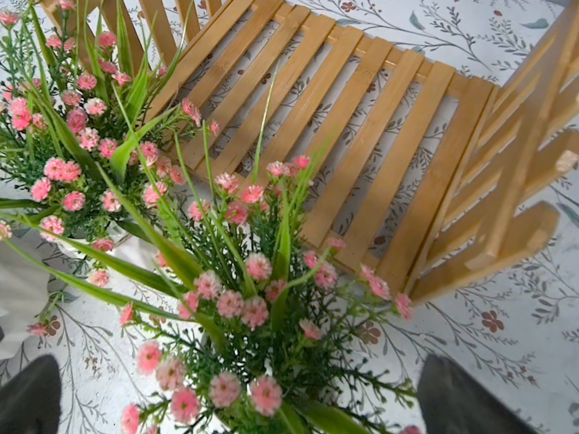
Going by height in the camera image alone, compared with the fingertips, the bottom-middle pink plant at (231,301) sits higher.
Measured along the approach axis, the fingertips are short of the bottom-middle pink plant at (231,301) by 4.4 cm.
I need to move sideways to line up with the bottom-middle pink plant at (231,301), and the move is 0.7 cm to the left.
